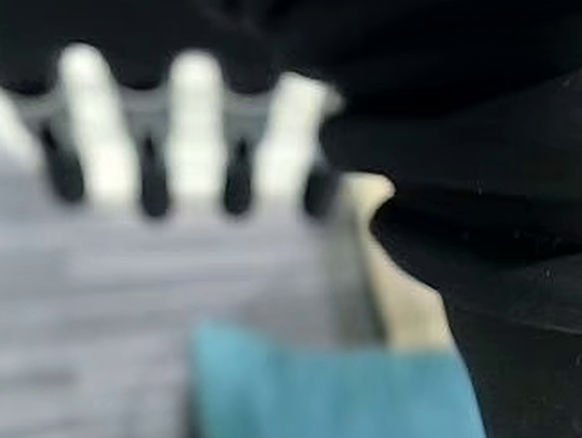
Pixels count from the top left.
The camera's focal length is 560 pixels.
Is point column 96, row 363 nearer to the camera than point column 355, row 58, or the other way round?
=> point column 355, row 58
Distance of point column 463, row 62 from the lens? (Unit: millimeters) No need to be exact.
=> 70
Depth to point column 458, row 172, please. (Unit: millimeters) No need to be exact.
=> 73
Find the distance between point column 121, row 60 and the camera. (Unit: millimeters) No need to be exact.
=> 104
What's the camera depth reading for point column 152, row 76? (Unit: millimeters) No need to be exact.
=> 112
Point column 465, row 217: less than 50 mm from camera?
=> No.
